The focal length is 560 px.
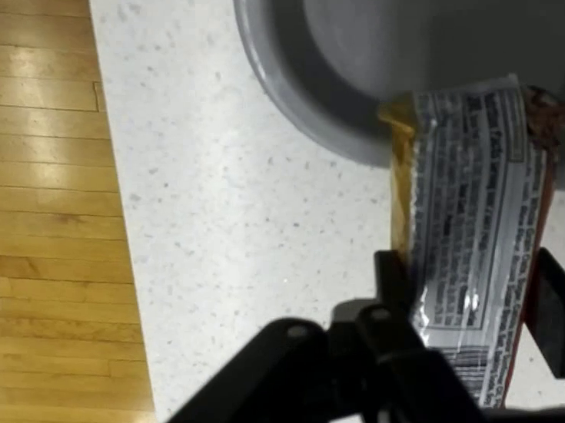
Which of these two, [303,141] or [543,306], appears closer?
[543,306]

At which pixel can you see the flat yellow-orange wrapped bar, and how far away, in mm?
[470,216], 136 mm

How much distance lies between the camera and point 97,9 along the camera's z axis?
203 mm

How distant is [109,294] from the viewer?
1391 millimetres

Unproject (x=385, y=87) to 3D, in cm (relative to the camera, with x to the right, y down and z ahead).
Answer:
(3.7, -4.5, 19.9)

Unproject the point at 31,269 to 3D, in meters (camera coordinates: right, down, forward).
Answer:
(-0.571, 0.136, 1.383)

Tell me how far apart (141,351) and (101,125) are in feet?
1.96

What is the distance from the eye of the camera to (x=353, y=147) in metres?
0.20

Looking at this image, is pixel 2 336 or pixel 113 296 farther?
pixel 2 336

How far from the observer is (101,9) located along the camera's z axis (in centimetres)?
20.3

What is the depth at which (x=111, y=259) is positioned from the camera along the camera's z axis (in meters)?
1.34

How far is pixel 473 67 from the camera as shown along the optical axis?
0.19 meters

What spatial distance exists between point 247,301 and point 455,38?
14.1cm

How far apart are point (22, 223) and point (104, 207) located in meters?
0.19

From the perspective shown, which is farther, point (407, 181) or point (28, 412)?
point (28, 412)

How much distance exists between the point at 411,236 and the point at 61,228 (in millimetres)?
1283

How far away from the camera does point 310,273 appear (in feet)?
0.80

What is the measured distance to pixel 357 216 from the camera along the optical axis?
0.748 feet
